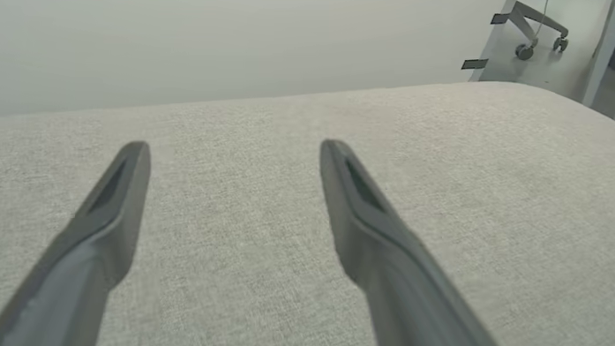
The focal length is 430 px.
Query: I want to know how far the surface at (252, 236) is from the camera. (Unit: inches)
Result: Its depth is about 10.2 in.
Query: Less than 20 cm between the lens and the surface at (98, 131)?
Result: no
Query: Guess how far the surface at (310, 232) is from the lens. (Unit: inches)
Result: It's 10.8 in away.
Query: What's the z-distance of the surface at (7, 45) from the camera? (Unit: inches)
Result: Depth: 18.1 in.
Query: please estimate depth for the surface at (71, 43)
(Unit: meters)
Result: Roughly 0.500 m.
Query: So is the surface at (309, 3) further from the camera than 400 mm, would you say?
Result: yes
